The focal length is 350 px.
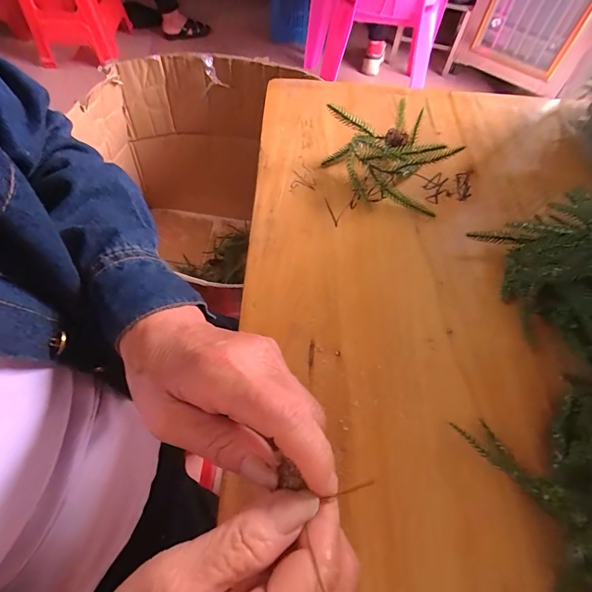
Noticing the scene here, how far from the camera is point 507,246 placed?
0.324 meters

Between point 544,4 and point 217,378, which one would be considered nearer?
point 217,378

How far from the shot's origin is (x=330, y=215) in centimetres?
34.8

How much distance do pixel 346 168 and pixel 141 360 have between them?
28.4 cm

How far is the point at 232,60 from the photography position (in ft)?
2.979

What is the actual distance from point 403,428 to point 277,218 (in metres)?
0.217

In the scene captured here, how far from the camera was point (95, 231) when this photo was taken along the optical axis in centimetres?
23.8

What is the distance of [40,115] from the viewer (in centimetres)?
25.5

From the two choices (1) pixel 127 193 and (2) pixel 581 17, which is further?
(2) pixel 581 17

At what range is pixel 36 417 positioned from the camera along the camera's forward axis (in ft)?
0.663

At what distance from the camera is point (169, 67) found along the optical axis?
0.921 m

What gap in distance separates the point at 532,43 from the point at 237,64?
4.263ft

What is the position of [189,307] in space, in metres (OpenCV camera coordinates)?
(-0.071, 0.007, 0.234)

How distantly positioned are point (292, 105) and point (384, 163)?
161mm

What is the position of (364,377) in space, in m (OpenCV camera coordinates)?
(0.053, 0.062, 0.270)

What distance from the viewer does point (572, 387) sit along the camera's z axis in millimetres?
267

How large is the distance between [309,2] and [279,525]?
2121 millimetres

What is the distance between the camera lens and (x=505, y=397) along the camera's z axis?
0.886ft

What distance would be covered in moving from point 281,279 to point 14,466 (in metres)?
0.211

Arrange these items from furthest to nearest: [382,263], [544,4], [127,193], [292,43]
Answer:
[292,43] > [544,4] > [382,263] > [127,193]

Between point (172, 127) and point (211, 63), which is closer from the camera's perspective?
point (211, 63)

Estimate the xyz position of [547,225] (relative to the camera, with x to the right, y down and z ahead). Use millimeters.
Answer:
(210, -58, 295)

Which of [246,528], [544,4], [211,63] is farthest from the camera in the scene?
[544,4]
